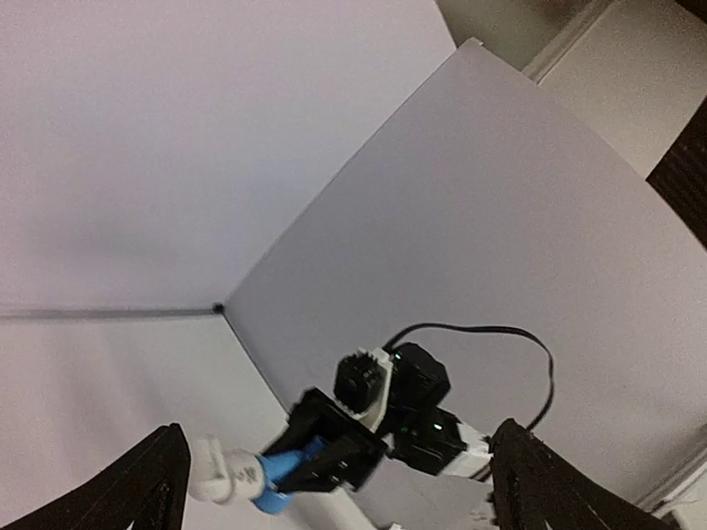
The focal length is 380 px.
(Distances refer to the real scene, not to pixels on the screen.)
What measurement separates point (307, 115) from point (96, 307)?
59.9 cm

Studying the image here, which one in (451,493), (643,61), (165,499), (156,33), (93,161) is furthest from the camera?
(643,61)

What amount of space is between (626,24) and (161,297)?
1826mm

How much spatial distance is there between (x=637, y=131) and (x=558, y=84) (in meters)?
0.332

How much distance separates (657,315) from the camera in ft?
1.822

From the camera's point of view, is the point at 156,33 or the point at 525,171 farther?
the point at 525,171

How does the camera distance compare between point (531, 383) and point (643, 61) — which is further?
point (643, 61)

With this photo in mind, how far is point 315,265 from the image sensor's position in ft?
2.990

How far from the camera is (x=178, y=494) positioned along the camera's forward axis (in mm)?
84

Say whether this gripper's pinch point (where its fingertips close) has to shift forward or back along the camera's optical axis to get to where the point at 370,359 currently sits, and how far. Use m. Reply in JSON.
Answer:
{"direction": "forward", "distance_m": 0.208}

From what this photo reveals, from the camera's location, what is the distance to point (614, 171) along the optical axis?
61.9 cm

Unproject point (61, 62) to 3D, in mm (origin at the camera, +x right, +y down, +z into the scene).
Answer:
(-346, -239, 325)

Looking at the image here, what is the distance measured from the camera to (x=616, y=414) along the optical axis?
0.571m

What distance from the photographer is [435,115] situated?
80.8cm

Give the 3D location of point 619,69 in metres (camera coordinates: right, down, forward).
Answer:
(0.995, -0.685, 0.988)

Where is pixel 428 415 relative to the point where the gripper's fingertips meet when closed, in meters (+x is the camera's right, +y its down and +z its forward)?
(0.092, 0.121, 0.288)

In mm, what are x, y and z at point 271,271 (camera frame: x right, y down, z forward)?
(-190, 33, 966)

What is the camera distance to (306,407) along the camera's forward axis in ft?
1.084

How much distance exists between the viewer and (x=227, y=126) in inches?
23.22

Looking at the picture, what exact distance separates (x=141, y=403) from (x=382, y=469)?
0.551 metres

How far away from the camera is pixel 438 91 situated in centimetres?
80.9

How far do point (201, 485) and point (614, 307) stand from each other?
2.432ft

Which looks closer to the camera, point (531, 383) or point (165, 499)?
point (165, 499)

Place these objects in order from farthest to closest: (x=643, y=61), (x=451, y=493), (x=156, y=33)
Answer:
(x=643, y=61) → (x=451, y=493) → (x=156, y=33)

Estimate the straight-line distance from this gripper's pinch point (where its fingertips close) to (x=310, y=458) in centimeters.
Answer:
22.7

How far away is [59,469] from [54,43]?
1.881 feet

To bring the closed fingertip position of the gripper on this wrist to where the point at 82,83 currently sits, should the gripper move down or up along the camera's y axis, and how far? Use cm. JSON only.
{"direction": "up", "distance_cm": 27.6}
